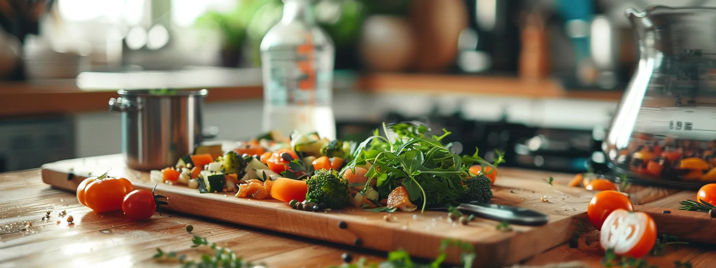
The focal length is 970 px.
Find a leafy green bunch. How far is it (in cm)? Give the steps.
Pixel: (415, 164)
Opposite edges: (357, 149), (494, 166)
Size in pixels = √((494 - 357)² + (166 - 149)²) = 138 px
Physical size ≈ 12.1 cm
Depth = focal length × physical size / size in pixels = 970 × 12.1 / 138 = 85.1 cm
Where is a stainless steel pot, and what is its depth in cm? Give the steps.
Pixel: (159, 125)
Opposite edges: (122, 140), (207, 92)
Size in pixels = √((207 - 122)² + (140 - 92)²) = 98 px
Physical size ≈ 10.6 cm
Depth = focal length × physical size / size in pixels = 970 × 10.6 / 98 = 104.9 cm
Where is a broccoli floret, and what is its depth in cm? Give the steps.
Pixel: (328, 188)
Opposite edges: (309, 178), (347, 199)
Size in pixels = √((347 - 309)² + (199 - 178)²) = 43 px
Physical size ≈ 3.7 cm
Depth = focal length × physical size / size in pixels = 970 × 3.7 / 43 = 83.5 cm
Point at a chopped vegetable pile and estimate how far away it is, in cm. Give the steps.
Pixel: (342, 171)
Opposite edges: (153, 171), (494, 174)
Size in pixels = √((494 - 153)² + (174 - 171)²) = 341 px
Physical size ≈ 30.6 cm
Depth = focal length × physical size / size in pixels = 970 × 30.6 / 341 = 87.0 cm
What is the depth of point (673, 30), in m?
0.933
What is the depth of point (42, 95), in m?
1.531
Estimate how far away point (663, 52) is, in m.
0.952
